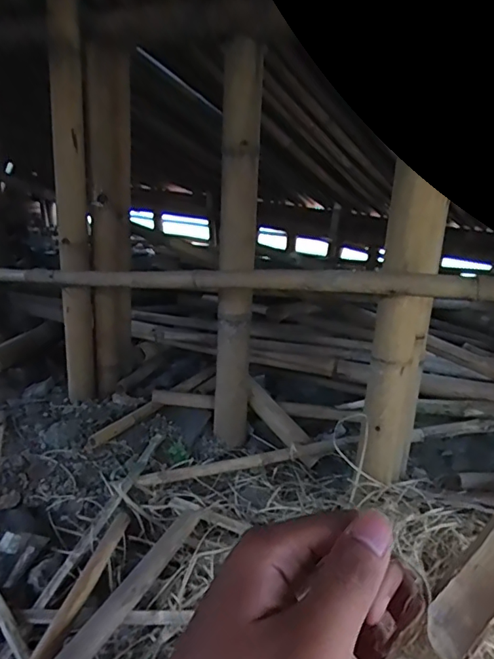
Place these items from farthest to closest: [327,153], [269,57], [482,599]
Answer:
[327,153]
[269,57]
[482,599]

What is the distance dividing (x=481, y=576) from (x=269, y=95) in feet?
5.32

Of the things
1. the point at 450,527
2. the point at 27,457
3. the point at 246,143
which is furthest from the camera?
the point at 27,457

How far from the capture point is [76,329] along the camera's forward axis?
152.3cm

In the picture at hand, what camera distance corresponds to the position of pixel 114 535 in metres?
0.95

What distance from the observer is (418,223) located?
35.92 inches

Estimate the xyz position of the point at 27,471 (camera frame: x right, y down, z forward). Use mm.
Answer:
(-549, 357, 1217)

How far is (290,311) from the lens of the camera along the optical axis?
6.229ft

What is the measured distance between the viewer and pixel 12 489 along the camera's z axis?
1.14m

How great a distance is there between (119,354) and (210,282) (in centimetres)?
58.0

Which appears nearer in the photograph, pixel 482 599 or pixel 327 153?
pixel 482 599

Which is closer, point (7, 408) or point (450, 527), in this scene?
point (450, 527)

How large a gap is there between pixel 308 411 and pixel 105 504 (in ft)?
2.29

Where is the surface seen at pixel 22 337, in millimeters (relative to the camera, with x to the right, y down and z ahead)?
(-832, 30, 1801)

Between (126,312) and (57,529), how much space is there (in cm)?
70.2

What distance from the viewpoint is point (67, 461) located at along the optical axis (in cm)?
127.5

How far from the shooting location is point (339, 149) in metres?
1.95

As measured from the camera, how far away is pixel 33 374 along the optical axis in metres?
1.66

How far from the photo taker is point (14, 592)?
880 mm

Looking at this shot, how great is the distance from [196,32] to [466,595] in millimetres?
1155

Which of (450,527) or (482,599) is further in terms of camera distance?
(450,527)

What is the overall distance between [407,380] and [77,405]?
3.306 ft

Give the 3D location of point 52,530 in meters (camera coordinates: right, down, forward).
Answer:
(-0.416, 0.428, 1.036)
